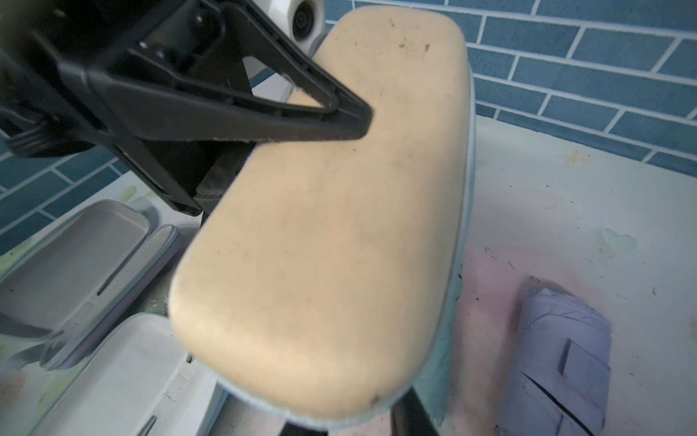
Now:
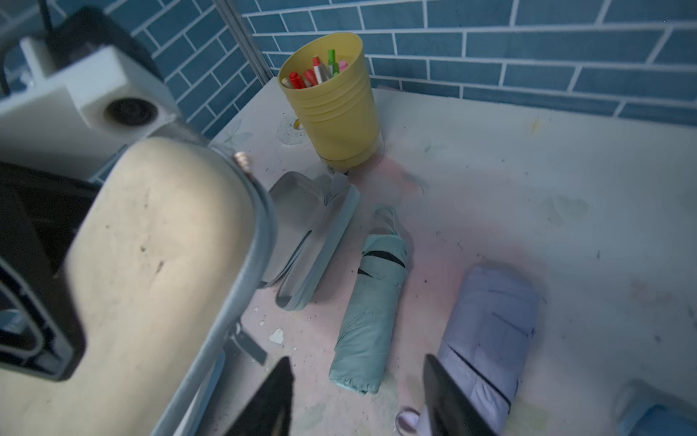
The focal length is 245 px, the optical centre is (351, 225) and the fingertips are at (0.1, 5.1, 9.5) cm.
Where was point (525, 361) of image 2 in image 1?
[608, 398]
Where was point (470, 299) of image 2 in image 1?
[542, 324]
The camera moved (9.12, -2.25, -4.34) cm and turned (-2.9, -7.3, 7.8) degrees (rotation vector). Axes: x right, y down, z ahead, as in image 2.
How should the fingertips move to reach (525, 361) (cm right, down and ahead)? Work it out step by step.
In image 1: (608, 398)
Lens distortion: small
With the camera's turn undone = (608, 398) rotated by (2.9, 7.3, -7.8) degrees = (698, 364)
Shift in x = 698 - 525 = 173 px
Pixels from centre = 698 - 351 = 347 px
Depth = (focal length * move right - pixels from centre * move ahead) / shift = (245 * 9.12 - 347 * (-4.34)) / 173 = (2234.4 - (-1505.98)) / 173 = 3740.38 / 173 = 21.6 cm
Right of the camera ≈ 15.3 cm
Down from the camera ≈ 11.2 cm
From the fingertips = (right, down, depth) - fingertips = (15.3, 11.2, 21.6) - (0.1, 5.1, 9.5) = (15.2, 6.1, 12.1) cm
Would the fingertips close on that exact spot? no
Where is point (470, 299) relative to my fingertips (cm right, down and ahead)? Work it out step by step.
In image 1: (542, 324)
Lens distortion: small
With the camera's turn undone = (542, 324) rotated by (2.9, 7.3, -7.8) degrees = (607, 289)
Shift in x = 607 - 470 = 137 px
Pixels from centre = 607 - 351 = 256 px
Depth = (focal length * move right - pixels from centre * move ahead) / shift = (245 * 9.12 - 256 * (-4.34)) / 137 = (2234.4 - (-1111.04)) / 137 = 3345.44 / 137 = 24.4 cm
Right of the camera ≈ 11.8 cm
Down from the camera ≈ 6.9 cm
From the fingertips = (right, down, depth) - fingertips = (11.8, 6.9, 24.4) - (0.1, 5.1, 9.5) = (11.7, 1.8, 14.9) cm
Would the fingertips close on that exact spot? no
